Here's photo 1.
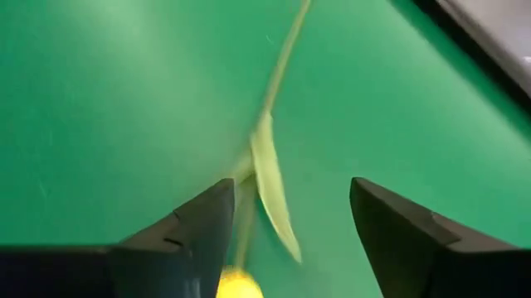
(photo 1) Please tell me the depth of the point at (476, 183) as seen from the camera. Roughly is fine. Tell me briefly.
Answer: 23 centimeters from the camera.
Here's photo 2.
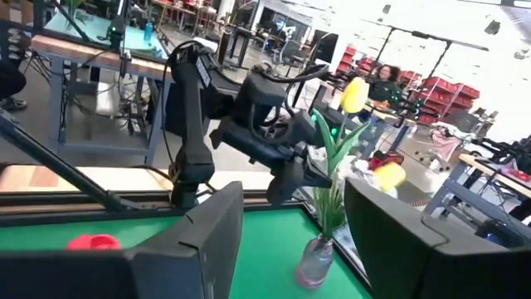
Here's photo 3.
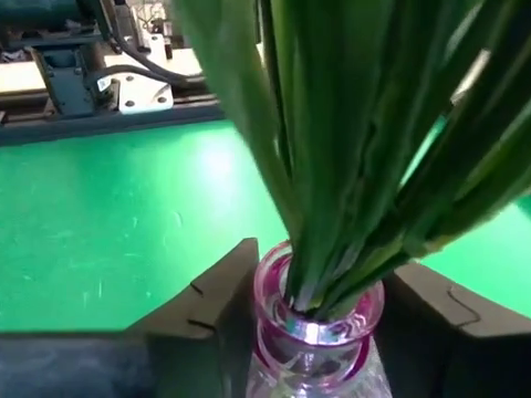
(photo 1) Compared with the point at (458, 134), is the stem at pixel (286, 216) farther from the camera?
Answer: no
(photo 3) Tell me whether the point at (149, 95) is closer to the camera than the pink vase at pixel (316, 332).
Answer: no
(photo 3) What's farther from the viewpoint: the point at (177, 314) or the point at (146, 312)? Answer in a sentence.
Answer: The point at (146, 312) is the farther one.
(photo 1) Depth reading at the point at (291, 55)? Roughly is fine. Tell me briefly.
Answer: Depth: 25 centimeters.
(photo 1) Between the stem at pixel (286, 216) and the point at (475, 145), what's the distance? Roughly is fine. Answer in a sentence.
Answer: It's about 19 centimeters.
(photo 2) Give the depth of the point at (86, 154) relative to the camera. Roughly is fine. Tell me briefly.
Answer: 187 centimeters.
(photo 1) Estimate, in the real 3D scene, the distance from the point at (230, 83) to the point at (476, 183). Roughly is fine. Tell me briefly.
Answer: Looks like 23 centimeters.
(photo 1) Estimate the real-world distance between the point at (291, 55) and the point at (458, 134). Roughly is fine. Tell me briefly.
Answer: About 17 centimeters, straight-line.
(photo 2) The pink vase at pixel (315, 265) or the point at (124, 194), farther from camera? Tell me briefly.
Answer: The point at (124, 194), by depth.
